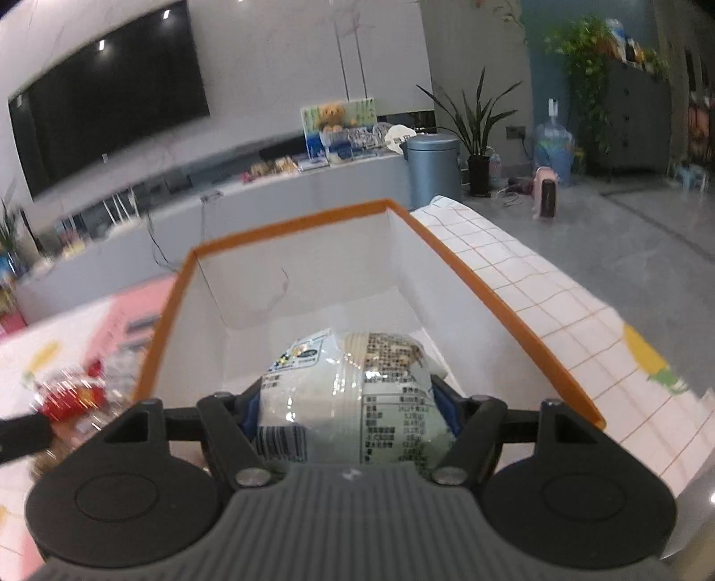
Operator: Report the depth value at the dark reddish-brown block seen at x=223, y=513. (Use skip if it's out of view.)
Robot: skip
